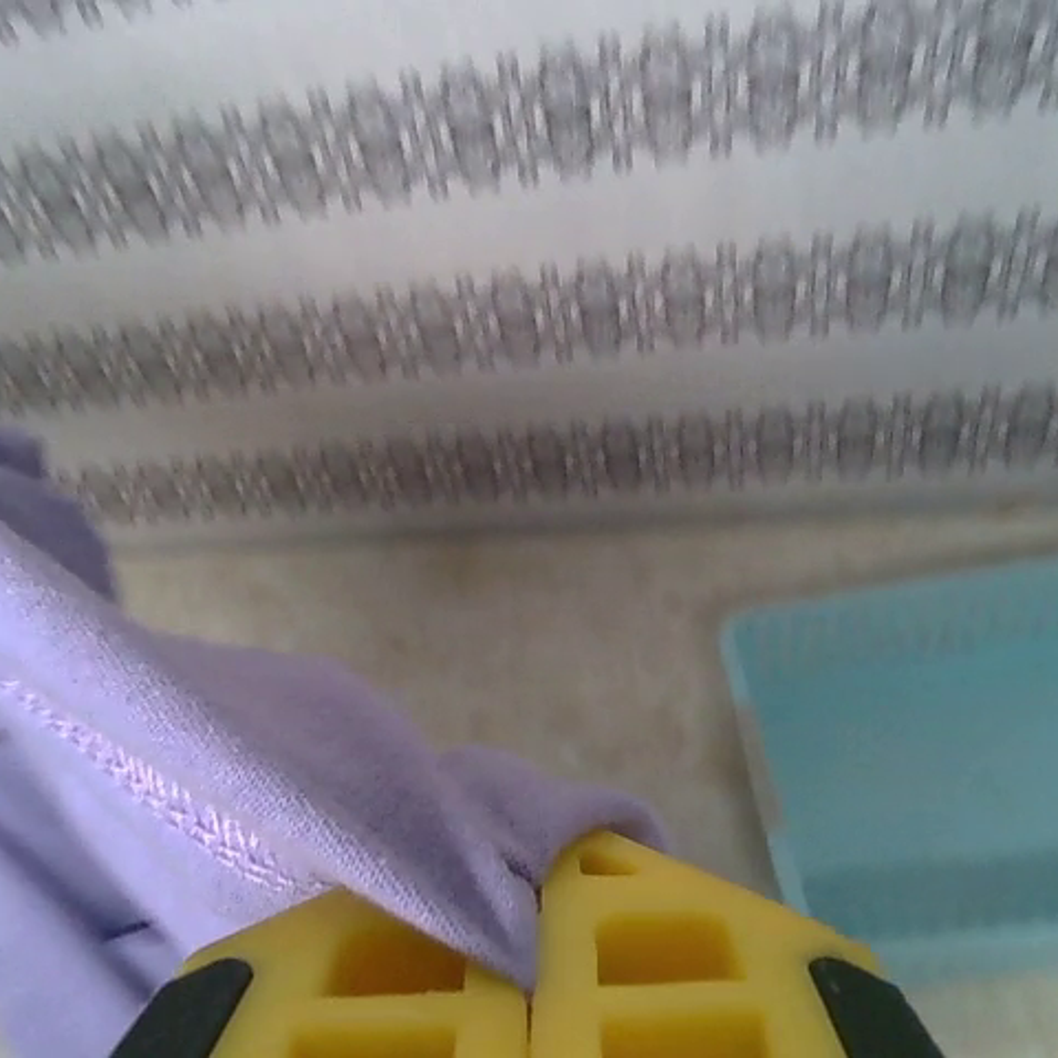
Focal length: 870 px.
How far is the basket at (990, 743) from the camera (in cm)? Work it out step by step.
Physical size ≈ 22.2 cm
Opposite edges: (968, 573), (1020, 967)
Size in the image = √((1020 − 968)² + (967 − 573)²) = 397 px
Depth = focal length × physical size / size in the image = 870 × 22.2 / 397 = 48.6 cm
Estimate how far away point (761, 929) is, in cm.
6.8
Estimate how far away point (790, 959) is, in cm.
6.3
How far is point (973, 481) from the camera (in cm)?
66.6
